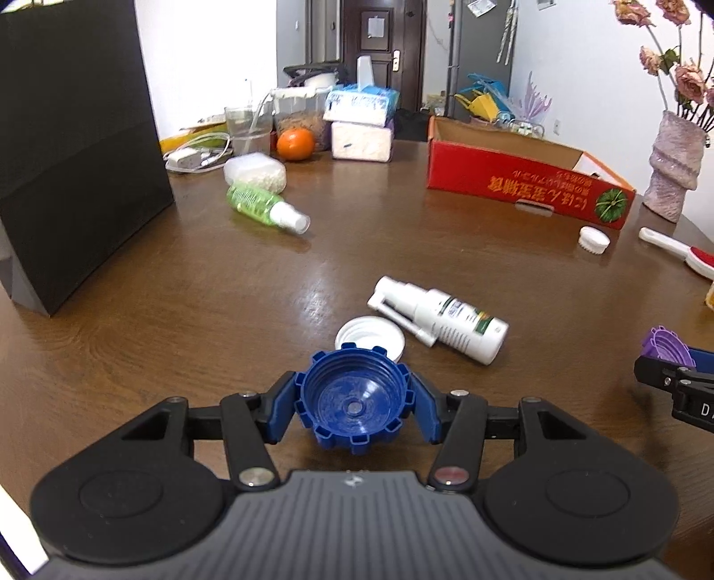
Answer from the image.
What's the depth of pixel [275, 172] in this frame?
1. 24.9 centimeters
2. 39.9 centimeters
2

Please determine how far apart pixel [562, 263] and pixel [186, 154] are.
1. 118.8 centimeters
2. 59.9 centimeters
2

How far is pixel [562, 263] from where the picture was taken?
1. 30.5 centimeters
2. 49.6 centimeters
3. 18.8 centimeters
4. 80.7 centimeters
1

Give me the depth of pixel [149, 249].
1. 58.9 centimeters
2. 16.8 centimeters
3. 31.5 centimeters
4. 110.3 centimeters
3

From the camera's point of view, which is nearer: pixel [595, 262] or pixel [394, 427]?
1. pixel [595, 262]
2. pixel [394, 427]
2

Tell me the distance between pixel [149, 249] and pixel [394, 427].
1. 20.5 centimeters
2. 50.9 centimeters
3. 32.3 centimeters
3

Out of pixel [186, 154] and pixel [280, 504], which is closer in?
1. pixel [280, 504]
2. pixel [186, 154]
1

